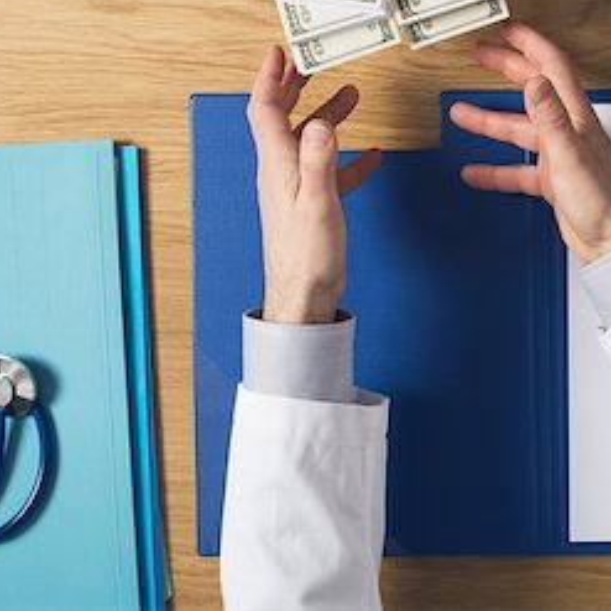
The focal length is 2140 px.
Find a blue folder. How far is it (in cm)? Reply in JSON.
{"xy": [414, 335], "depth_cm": 143.0}
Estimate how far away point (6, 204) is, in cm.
143.8
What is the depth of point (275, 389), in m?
1.337
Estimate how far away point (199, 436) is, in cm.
143.6
